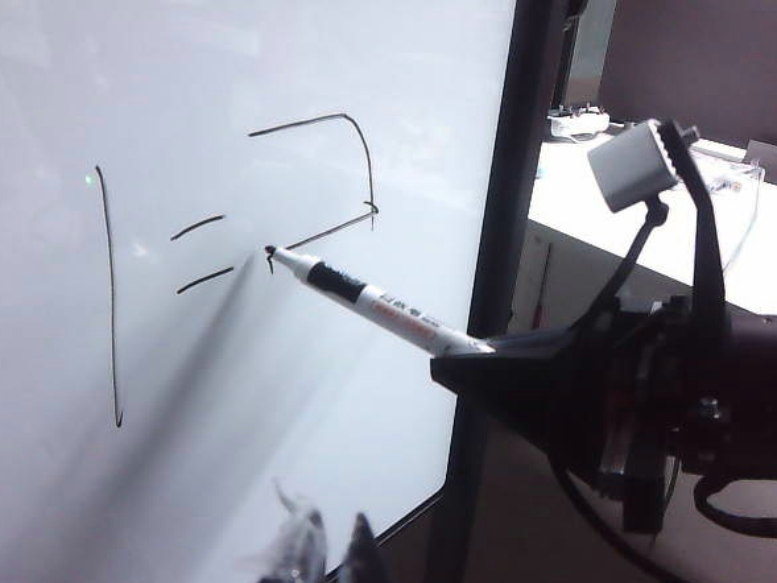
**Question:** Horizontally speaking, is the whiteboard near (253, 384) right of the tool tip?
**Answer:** No.

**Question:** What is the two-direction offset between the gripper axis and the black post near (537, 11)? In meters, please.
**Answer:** To line the gripper up with the black post near (537, 11) in its own frame, it should move 0.097 m to the right and 0.053 m up.

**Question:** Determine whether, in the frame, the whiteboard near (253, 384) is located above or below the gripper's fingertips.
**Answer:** The whiteboard near (253, 384) appears above the gripper's fingertips in the frame.

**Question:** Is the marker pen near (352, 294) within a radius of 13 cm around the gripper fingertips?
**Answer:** No.

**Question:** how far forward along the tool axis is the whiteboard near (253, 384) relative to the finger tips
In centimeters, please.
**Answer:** 21.2 cm ahead.

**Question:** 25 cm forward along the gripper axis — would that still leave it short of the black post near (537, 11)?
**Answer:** Yes.

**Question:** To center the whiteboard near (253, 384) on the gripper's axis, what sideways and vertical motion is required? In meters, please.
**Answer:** Go 0.073 m to the left and 0.132 m down.

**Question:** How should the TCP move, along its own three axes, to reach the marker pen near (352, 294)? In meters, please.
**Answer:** The hand-frame displacement from the fingertips to the marker pen near (352, 294) is 0.012 m to the left, 0.059 m down and 0.186 m forward.

